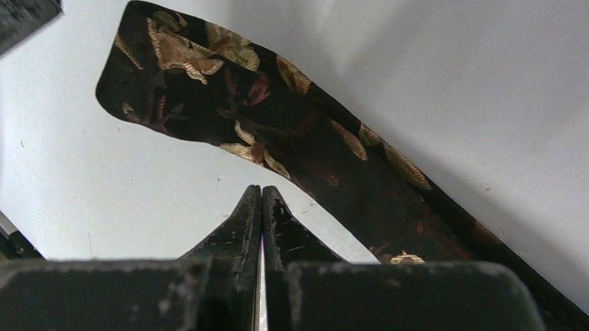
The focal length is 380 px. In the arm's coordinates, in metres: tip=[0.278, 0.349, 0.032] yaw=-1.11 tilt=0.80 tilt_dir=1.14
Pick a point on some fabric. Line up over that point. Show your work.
Fabric: pixel (195, 84)
Where the gripper would land: (290, 173)
Gap right in the image ~ -0.019 m
Gap up in the image ~ 0.042 m
Image right, in the arm's axes = (cos(yaw), sin(yaw)) = (cos(-1.11), sin(-1.11)) = (0.445, -0.896)
Image up, in the arm's axes = (-sin(yaw), cos(yaw)) = (0.896, 0.445)
Move = gap right * image right + gap up * image up = -0.019 * (0.445, -0.896) + 0.042 * (0.896, 0.445) = (0.029, 0.036) m
New position = tip + move = (0.278, 0.349) + (0.029, 0.036) = (0.307, 0.385) m
Length of the move = sqrt(0.029**2 + 0.036**2) = 0.046 m
Already lined up (within 0.02 m)? 0.046 >= 0.02, so no
